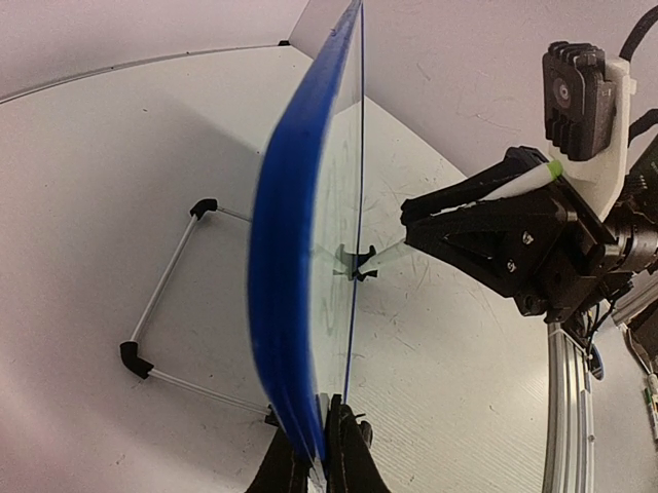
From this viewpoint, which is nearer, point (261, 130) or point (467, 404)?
point (467, 404)

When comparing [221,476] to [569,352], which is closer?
[221,476]

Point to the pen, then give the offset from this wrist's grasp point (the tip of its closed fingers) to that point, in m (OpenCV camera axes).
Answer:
(529, 180), offset (0.111, -0.083, 0.067)

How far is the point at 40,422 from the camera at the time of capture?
0.136m

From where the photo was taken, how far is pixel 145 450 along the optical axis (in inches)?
6.32

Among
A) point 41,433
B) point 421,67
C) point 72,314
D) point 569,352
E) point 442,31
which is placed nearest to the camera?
point 41,433

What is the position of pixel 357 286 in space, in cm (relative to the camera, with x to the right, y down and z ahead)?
(3.5, 4.3, 32.7)

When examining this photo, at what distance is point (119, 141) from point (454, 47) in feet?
2.033

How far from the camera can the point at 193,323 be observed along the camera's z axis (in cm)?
23.0

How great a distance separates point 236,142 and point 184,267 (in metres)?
0.188

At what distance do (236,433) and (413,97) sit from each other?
0.688 m

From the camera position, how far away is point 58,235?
0.701 feet

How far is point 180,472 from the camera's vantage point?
0.529ft

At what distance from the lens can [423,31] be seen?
0.605 meters

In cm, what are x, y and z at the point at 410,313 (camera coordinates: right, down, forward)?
(9.1, 7.4, 33.8)

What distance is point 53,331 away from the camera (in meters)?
0.174

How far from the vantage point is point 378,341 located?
0.973 ft

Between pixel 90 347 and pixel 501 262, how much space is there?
0.835 ft
